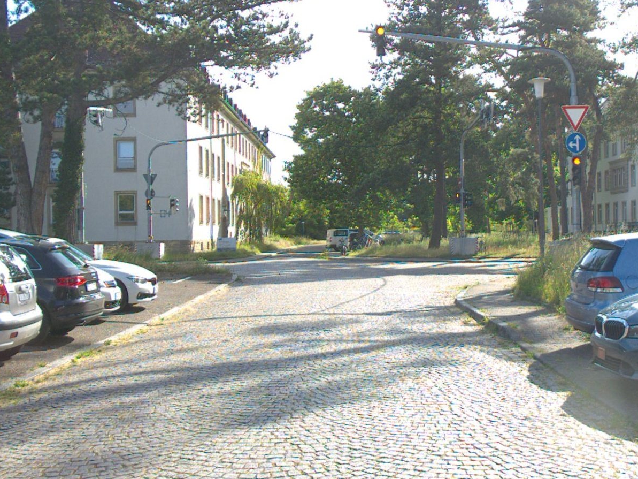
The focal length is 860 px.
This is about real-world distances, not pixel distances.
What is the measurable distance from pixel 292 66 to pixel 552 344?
962 inches

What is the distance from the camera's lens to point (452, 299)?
67.3ft

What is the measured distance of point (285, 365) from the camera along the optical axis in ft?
33.4

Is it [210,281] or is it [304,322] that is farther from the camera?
[210,281]

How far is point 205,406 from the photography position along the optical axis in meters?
7.84

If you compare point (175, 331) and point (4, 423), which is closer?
point (4, 423)

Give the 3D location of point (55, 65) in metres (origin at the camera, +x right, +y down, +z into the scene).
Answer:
(-8.98, -5.68, 29.84)

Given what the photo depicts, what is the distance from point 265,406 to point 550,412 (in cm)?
253

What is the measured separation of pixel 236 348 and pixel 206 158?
5636 centimetres

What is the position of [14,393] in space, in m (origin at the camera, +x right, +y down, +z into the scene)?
(-3.20, 1.54, 9.26)

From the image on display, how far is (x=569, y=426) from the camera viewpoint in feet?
23.7

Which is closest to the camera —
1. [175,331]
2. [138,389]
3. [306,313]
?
[138,389]

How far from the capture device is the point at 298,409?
7732 mm

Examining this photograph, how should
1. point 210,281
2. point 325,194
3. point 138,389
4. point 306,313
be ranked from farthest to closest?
1. point 325,194
2. point 210,281
3. point 306,313
4. point 138,389

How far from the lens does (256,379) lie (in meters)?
9.29

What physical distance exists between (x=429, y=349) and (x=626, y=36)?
790 inches

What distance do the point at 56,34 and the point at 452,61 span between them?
24226 millimetres

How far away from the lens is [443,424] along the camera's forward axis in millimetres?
7014

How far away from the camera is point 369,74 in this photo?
54176 millimetres

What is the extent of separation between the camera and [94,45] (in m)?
26.9

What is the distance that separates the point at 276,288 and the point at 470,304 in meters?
8.32

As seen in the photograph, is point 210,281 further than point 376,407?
Yes

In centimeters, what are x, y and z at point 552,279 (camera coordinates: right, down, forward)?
(449, 73, 1645)
